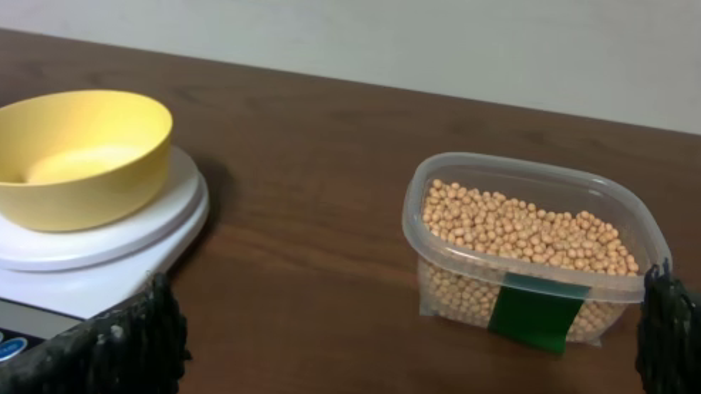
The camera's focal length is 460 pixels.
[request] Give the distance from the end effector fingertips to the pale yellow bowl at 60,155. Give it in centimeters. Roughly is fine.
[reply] 32 cm
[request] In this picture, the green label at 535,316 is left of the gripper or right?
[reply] right
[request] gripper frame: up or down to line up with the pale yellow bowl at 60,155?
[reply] down
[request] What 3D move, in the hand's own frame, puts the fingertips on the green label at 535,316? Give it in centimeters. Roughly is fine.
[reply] right 8 cm, down 12 cm, forward 13 cm
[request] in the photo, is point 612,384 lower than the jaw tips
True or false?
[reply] true
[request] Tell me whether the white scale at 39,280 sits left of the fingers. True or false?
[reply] true
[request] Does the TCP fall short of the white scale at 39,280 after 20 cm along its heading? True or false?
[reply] false
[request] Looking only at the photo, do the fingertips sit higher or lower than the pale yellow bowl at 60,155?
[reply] lower
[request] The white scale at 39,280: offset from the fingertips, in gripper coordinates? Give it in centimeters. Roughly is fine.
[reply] left 21 cm, down 10 cm, forward 13 cm
